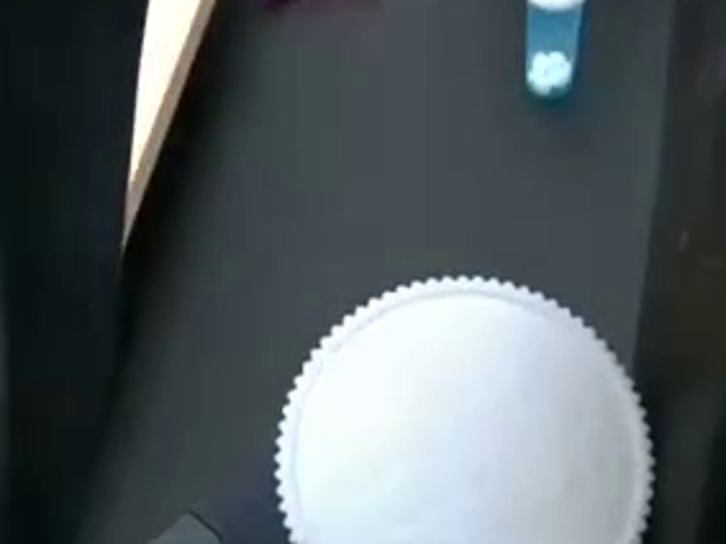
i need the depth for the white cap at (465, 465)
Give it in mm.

59mm.

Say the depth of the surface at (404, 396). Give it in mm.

60mm.

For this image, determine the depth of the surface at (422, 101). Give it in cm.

41.0cm.

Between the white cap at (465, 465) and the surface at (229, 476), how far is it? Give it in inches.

10.9in.

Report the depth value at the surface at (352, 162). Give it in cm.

39.5cm.

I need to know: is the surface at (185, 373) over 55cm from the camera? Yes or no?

No.

